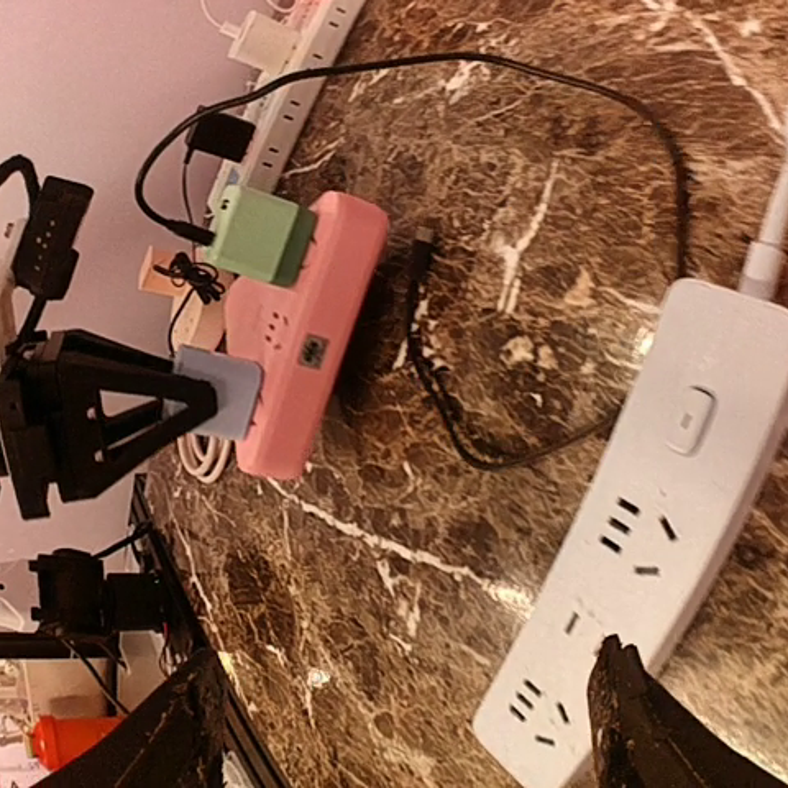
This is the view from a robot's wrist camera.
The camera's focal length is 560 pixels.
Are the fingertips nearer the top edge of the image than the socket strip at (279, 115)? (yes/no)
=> no
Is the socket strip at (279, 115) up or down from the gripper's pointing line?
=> up
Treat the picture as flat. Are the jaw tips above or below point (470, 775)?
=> above
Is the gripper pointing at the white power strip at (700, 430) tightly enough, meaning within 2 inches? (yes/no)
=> no
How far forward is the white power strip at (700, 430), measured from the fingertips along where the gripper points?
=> 2.2 inches
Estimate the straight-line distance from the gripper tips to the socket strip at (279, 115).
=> 16.5 inches
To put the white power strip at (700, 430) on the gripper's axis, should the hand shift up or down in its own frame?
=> up
